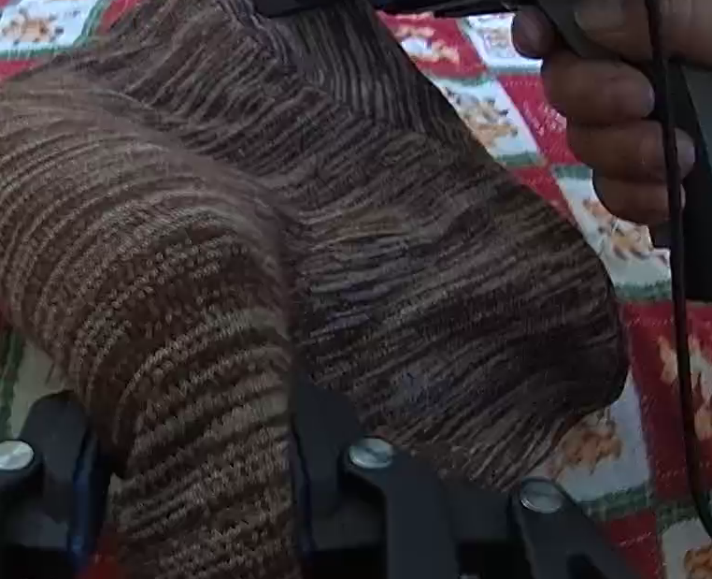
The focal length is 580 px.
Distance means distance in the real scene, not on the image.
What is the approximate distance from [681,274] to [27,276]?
17.3 cm

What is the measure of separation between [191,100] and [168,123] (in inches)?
0.49

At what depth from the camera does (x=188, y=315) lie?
0.300 ft

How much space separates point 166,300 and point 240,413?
0.88 inches

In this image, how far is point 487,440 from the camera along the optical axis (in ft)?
0.524

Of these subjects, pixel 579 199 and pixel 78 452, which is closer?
pixel 78 452

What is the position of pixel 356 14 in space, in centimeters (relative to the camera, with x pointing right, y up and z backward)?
(0.4, 10.3, -20.1)

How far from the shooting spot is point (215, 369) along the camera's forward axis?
0.090m

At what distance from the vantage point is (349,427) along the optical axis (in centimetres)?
9.5

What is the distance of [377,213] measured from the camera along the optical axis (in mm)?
183

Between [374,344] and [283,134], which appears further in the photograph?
[283,134]

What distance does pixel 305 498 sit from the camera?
8.1cm

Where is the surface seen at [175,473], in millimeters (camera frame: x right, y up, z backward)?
(-27, -30, -84)

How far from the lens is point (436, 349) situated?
0.530 feet

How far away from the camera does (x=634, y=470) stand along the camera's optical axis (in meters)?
0.213

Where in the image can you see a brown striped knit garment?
(207,218)

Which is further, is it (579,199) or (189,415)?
(579,199)

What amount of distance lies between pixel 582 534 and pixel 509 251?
12.5 centimetres
